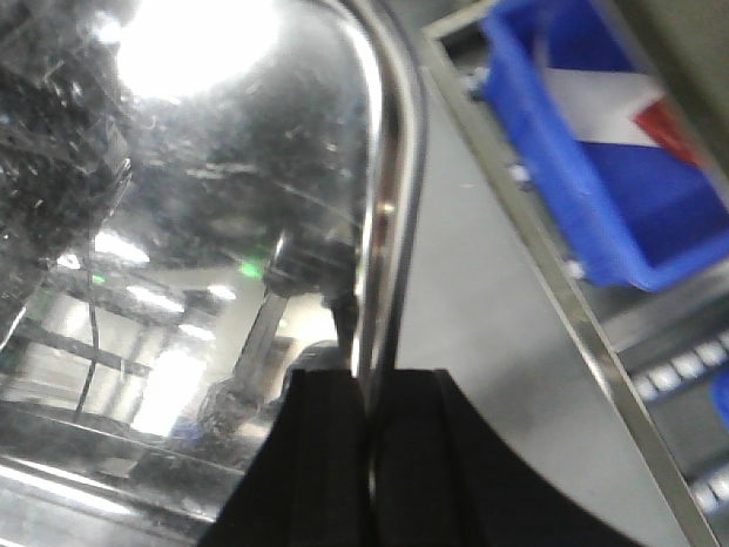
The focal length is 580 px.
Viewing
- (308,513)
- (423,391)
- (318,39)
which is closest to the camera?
(308,513)

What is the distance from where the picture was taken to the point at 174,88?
16.1cm

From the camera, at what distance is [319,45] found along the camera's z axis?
0.15 metres

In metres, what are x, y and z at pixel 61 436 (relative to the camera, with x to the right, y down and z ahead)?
(-0.106, 0.057, 0.208)

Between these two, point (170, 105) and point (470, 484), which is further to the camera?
point (170, 105)

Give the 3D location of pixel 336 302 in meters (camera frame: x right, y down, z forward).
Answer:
(-0.008, 0.008, 0.161)

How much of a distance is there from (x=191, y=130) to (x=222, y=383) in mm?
78

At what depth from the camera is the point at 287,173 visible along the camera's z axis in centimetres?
16.5

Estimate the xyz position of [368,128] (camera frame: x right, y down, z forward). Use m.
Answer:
(0.001, -0.038, 0.150)

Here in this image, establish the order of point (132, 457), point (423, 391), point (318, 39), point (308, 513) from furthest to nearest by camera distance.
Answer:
1. point (132, 457)
2. point (318, 39)
3. point (423, 391)
4. point (308, 513)

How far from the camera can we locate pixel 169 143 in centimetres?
16.8

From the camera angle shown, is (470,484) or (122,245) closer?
(470,484)

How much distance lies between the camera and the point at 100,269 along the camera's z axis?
0.609 feet

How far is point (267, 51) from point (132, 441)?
0.442ft

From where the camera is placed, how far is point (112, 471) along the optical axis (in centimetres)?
20.7

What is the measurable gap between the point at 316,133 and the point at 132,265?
0.07 m

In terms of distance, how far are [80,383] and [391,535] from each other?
0.15m

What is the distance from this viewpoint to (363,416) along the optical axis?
0.10m

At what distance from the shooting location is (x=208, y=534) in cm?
7.0

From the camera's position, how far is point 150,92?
16.2cm

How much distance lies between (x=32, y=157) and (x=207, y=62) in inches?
2.98

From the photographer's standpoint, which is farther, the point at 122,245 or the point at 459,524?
the point at 122,245

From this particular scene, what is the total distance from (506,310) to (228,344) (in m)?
0.90
